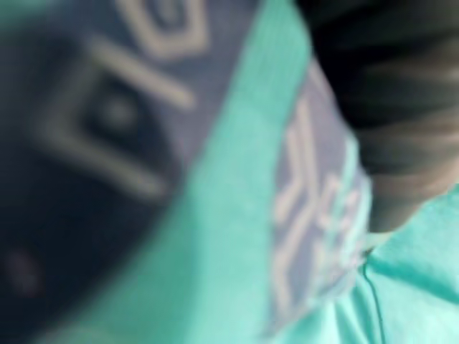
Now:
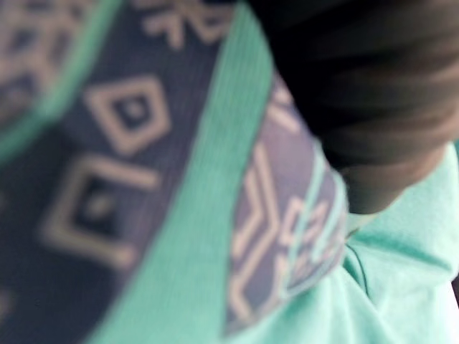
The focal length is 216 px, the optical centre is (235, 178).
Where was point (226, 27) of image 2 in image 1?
out of view
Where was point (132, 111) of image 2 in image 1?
moved
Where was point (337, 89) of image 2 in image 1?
moved
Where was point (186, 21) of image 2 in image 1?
out of view
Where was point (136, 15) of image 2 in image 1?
out of view
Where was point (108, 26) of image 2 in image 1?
out of view
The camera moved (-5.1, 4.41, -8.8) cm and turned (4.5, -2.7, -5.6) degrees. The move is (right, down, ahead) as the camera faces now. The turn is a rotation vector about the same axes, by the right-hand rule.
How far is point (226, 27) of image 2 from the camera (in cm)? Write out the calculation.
In image 1: out of view, so can't triangulate
Estimated depth ≈ 4.5 cm
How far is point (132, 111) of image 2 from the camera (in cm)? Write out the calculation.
In image 1: it moved, so can't triangulate
Estimated depth ≈ 4.0 cm
